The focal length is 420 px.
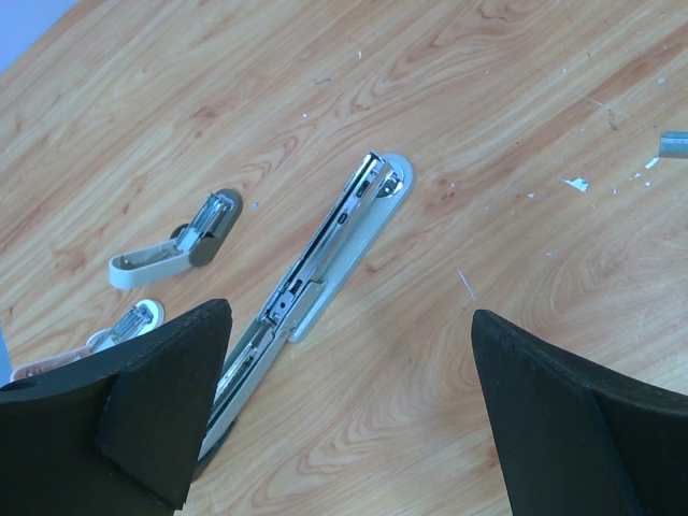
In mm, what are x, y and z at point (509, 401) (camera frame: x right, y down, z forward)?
(43, 37, 112)

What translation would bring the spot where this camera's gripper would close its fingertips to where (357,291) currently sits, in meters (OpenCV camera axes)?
(0.006, 0.003, 0.148)

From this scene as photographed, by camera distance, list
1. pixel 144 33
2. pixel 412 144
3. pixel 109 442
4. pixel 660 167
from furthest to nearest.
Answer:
pixel 144 33
pixel 412 144
pixel 660 167
pixel 109 442

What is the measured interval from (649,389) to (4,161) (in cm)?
58.3

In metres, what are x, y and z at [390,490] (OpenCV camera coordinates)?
(0.026, 0.146, 0.267)

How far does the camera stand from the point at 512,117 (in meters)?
0.285

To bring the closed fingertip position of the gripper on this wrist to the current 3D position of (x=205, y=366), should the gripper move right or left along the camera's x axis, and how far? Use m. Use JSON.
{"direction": "left", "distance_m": 0.043}

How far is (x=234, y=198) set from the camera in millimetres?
339

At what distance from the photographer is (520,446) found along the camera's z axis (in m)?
0.104

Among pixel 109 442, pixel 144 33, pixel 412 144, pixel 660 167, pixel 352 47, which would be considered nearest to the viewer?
pixel 109 442

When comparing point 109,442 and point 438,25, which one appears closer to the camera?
point 109,442

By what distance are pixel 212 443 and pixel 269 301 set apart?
11.2 cm

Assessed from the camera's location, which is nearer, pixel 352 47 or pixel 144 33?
pixel 352 47

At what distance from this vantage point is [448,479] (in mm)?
257

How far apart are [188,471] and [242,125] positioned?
0.301 metres

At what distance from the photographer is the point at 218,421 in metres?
0.292

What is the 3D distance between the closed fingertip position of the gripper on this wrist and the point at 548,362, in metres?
0.072

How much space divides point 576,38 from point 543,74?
0.106ft

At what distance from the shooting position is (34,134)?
0.441 metres

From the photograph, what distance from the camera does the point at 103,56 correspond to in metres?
0.430

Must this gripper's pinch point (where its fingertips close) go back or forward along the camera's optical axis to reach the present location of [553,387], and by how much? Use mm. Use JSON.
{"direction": "back", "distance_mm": 62}

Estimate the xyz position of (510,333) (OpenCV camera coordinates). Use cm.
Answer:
(4.4, 2.0, 11.5)

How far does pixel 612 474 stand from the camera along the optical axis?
0.220 ft

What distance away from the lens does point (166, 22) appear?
410mm

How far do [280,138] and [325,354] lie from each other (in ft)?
0.579

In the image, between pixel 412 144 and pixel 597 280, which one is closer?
pixel 597 280

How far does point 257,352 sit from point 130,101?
0.288m
